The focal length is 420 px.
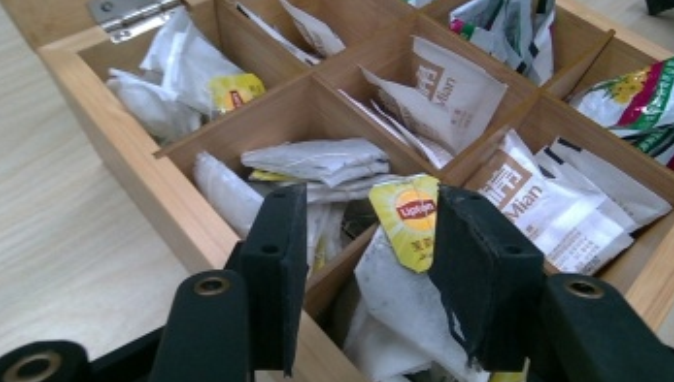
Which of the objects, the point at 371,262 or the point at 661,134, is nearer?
the point at 371,262

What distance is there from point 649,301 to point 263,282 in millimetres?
124

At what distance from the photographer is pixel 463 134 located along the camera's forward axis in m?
0.21

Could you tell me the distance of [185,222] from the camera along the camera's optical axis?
134 mm

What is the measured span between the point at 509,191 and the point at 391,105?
6.6cm

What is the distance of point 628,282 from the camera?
0.14m

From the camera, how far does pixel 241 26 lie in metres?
0.20

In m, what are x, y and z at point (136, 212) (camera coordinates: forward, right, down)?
(0.218, -0.104, 0.011)

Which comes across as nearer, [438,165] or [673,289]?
[673,289]

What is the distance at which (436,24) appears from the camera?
20.0cm

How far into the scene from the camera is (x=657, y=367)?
0.173 ft

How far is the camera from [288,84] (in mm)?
172

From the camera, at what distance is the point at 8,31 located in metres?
0.29

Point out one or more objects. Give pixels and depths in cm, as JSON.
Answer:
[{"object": "white tea bag", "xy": [401, 307], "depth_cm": 12.3}, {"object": "box wall", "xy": [115, 127], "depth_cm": 15.3}, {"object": "yellow Lipton tag", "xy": [406, 220], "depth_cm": 13.6}]

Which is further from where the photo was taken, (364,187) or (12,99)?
(12,99)

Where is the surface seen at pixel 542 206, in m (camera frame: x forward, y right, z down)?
(0.172, 0.085, 0.006)

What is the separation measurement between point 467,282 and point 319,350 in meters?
0.05

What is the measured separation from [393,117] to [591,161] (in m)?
0.09
